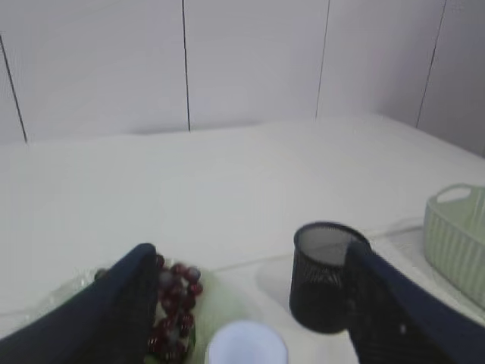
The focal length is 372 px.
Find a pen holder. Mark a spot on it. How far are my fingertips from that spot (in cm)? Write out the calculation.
Where the fingertips would meet: at (249, 267), depth: about 12.0 cm
Pen holder: at (322, 277), depth: about 39.8 cm
Forward = object depth - fingertip depth = 39.8 - 12.0 = 27.8 cm
Right of the fingertips: about 8.3 cm
Down from the fingertips: about 8.3 cm
Total distance = sqrt(forward^2 + right^2 + down^2) = sqrt(27.8^2 + 8.3^2 + 8.3^2) = 30.2 cm
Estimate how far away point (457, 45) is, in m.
1.085
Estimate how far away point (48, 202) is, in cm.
65.5
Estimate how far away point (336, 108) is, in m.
1.080
